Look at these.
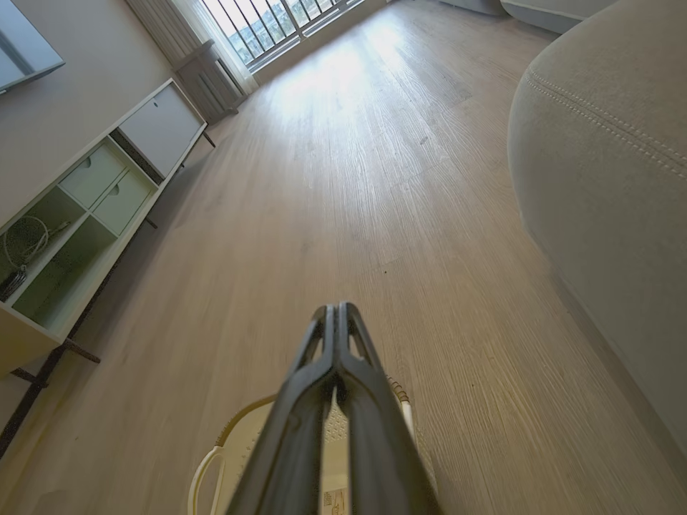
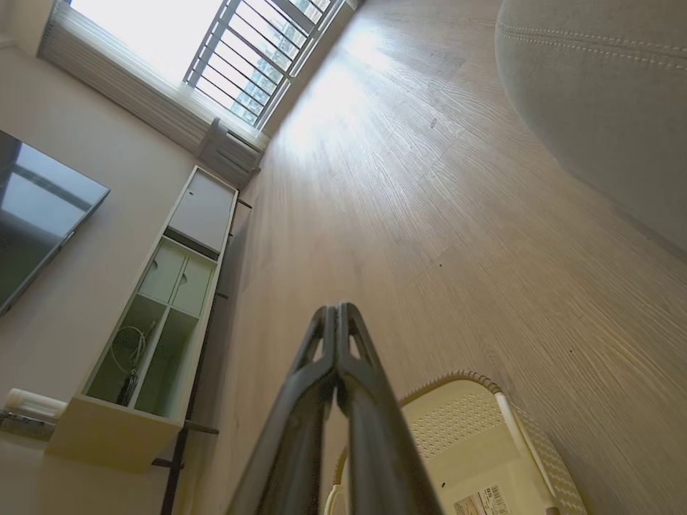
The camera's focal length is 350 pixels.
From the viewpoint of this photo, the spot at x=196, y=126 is 3315 mm away.
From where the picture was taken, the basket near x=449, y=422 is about 468 mm away.
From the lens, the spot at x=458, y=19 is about 1301 mm away.
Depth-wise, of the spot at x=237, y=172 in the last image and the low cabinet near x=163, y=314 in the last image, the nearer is the low cabinet near x=163, y=314 in the last image.
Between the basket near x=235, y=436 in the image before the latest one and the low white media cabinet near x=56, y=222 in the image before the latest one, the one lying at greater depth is the low white media cabinet.
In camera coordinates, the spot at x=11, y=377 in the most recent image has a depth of 1306 mm.
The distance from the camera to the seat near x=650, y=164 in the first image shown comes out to 240 mm.
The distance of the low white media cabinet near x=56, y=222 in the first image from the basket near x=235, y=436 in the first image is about 1423 mm.
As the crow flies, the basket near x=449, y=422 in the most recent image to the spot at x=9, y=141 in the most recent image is 2839 mm.
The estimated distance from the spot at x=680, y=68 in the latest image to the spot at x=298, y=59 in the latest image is 3838 mm.
